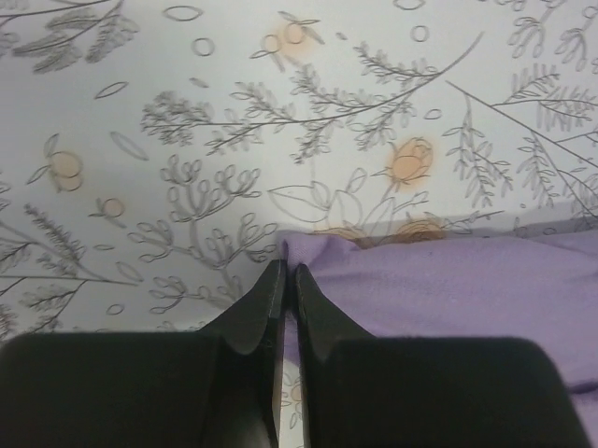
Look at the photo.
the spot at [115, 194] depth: 12.9 centimetres.
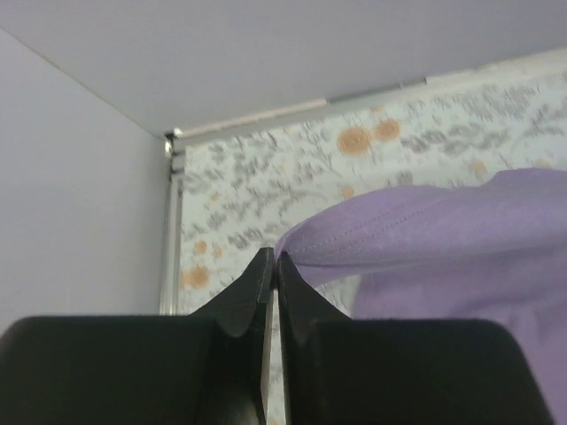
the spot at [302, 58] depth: 38.6 centimetres.
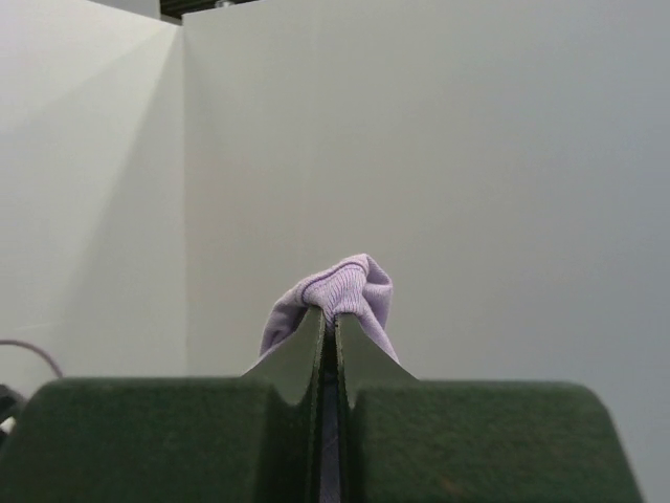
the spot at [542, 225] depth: 53.0 centimetres.
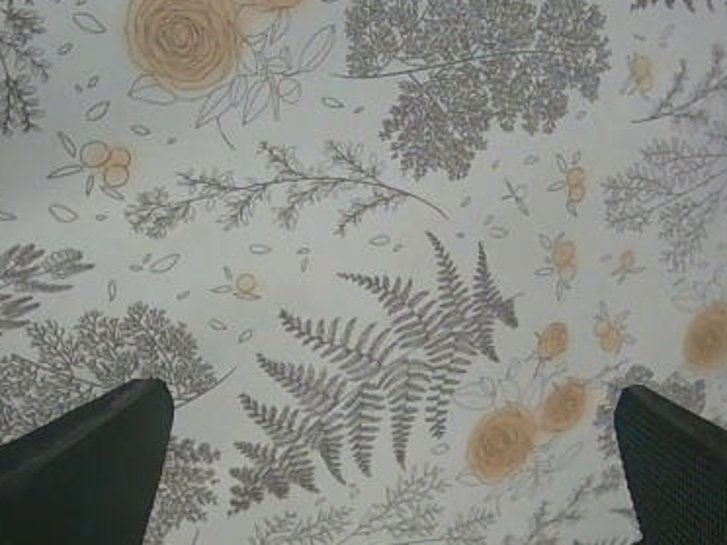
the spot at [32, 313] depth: 26.7 centimetres.
